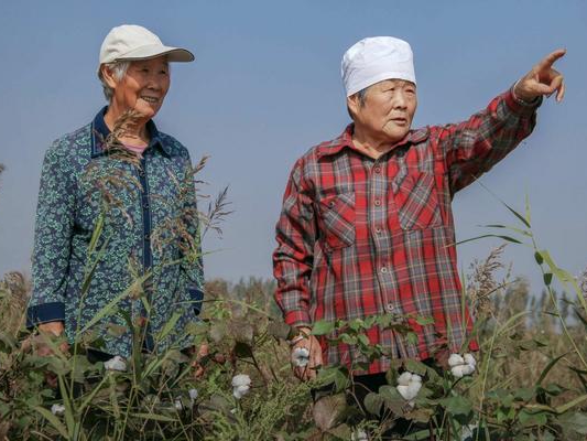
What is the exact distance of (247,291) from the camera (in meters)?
5.38

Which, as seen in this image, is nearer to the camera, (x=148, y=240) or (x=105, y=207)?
(x=105, y=207)

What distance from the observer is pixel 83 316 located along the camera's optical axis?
3629 millimetres

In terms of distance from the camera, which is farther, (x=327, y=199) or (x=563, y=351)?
(x=563, y=351)

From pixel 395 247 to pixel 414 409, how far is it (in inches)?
31.4

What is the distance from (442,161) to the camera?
3.49 meters

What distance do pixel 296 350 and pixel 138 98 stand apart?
1289 mm

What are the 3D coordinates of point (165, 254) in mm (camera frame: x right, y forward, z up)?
(-344, 2676, -90)

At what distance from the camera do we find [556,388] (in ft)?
8.36

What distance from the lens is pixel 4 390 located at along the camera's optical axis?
2.95 metres

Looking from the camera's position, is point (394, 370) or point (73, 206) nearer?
point (394, 370)

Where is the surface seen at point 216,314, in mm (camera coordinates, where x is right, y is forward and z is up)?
(-334, 4310, -409)

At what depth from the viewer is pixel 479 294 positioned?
280 cm

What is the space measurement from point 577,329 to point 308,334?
374cm

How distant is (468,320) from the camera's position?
3.24 m

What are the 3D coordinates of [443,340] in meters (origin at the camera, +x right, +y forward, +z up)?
(0.47, 3.12, -0.38)

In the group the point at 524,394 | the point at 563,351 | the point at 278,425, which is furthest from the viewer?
the point at 563,351

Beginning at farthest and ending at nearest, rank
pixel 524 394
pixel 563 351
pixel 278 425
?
pixel 563 351 > pixel 278 425 > pixel 524 394

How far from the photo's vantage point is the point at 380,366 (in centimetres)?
325

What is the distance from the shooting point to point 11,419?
2.77 metres

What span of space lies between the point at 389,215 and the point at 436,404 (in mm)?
928

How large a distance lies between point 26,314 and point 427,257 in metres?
1.46

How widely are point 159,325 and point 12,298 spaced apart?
56 cm
